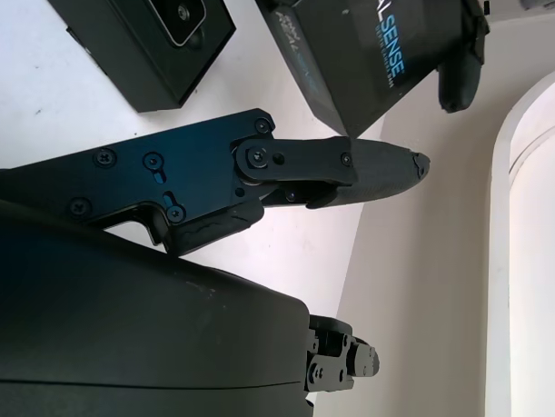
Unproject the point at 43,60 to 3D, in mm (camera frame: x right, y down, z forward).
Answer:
(-120, -76, 183)

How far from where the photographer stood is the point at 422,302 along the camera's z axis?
800 millimetres

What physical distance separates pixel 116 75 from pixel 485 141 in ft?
3.63

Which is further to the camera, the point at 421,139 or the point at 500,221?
the point at 421,139

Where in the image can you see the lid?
[365,48]

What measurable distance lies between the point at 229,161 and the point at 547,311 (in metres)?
0.87

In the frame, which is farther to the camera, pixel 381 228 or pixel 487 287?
pixel 381 228

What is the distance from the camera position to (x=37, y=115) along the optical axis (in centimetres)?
18.4

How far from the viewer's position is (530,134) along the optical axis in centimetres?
94.6

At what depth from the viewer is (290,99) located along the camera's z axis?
449 millimetres

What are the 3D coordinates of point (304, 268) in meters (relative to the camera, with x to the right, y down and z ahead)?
(0.042, 0.093, 0.555)

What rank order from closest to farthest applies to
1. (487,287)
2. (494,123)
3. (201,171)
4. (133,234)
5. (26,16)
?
(201,171)
(26,16)
(133,234)
(487,287)
(494,123)

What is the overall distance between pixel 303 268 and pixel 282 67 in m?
0.29

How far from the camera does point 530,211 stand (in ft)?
2.81

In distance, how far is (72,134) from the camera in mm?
200

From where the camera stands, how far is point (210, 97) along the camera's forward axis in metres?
0.31

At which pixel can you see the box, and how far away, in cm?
(146, 39), 19.0 cm

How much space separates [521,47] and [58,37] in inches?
60.16

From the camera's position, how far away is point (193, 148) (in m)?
0.08
